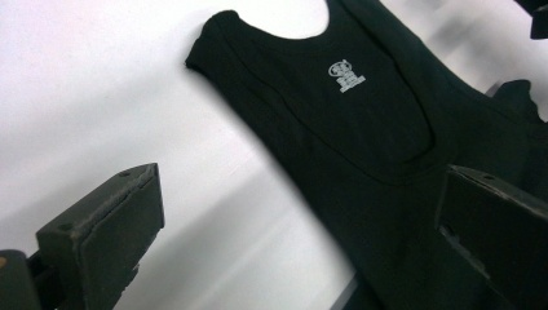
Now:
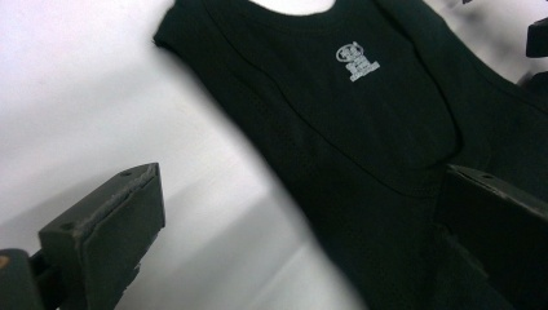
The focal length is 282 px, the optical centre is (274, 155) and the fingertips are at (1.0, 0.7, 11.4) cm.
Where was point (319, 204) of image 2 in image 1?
[316, 189]
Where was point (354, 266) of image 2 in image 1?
[343, 236]
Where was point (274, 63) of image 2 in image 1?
[279, 79]
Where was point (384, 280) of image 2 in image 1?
[366, 247]
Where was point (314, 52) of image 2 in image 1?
[311, 69]
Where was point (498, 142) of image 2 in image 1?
[465, 141]
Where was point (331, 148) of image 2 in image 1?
[325, 146]
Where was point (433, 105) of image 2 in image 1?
[410, 111]
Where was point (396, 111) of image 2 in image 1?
[378, 116]
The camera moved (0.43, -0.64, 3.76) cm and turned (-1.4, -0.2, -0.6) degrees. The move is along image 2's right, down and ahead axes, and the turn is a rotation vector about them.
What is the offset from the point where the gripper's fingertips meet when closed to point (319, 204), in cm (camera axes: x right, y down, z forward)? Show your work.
Match in image 1: (316, 189)
Lens distortion: small
Corrected for the turn = (316, 189) rotated by (1.4, 0.2, 0.6) degrees = (317, 182)
Disparity in y = 182 − 204 = -22 px
Pixels from centre = 182 − 155 = 27 px
Depth = (focal length × move down − pixels from centre × move ahead) ÷ disparity = (282 × (-0.64) − 27 × 3.76) ÷ (-22) = (-180.48 − 101.52) ÷ (-22) = -282 ÷ (-22) = 12.8 cm
Right of the camera = (x − centre x) × depth ÷ focal length = (319 − 274) × 12.8 ÷ 282 = 2.0 cm
Down from the camera = (y − centre y) × depth ÷ focal length = (204 − 155) × 12.8 ÷ 282 = 2.2 cm
Offset = (right, down, depth) − fingertips = (2.0, 2.2, 12.8) − (1.0, 0.7, 11.4) = (1.0, 1.5, 1.4) cm
Between the fingers? no
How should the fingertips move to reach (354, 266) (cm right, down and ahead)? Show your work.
Match in image 1: (343, 236)
Lens distortion: small
Corrected for the turn = (343, 236) rotated by (1.4, 0.2, 0.6) degrees = (343, 229)
Disparity in y = 229 − 266 = -37 px
Pixels from centre = 229 − 155 = 74 px
Depth = (focal length × move down − pixels from centre × move ahead) ÷ disparity = (282 × (-0.64) − 74 × 3.76) ÷ (-37) = (-180.48 − 278.24) ÷ (-37) = -458.72 ÷ (-37) = 12.4 cm
Right of the camera = (x − centre x) × depth ÷ focal length = (354 − 274) × 12.4 ÷ 282 = 3.5 cm
Down from the camera = (y − centre y) × depth ÷ focal length = (266 − 155) × 12.4 ÷ 282 = 4.9 cm
Offset = (right, down, depth) − fingertips = (3.5, 4.9, 12.4) − (1.0, 0.7, 11.4) = (2.5, 4.2, 1.0) cm
Between the fingers? no
